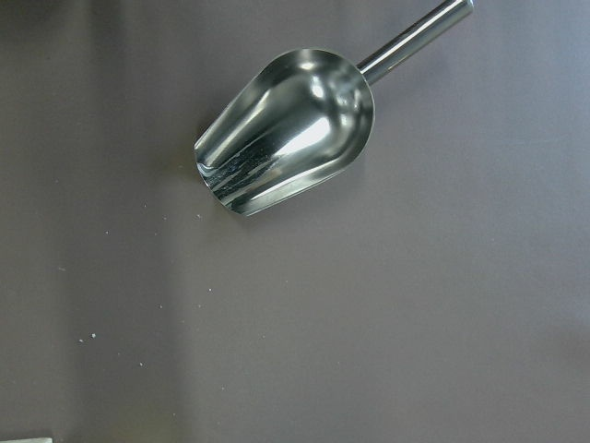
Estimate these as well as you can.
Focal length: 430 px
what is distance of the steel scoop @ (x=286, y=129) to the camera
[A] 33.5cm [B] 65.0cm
A
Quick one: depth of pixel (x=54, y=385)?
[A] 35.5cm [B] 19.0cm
A
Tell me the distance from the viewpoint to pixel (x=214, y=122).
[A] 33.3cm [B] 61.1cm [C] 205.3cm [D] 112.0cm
A
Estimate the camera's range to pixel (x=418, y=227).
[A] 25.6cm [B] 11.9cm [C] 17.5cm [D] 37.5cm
D
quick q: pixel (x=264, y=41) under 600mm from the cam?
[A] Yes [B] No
A
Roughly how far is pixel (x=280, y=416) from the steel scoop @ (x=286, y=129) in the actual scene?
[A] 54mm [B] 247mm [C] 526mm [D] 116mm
B
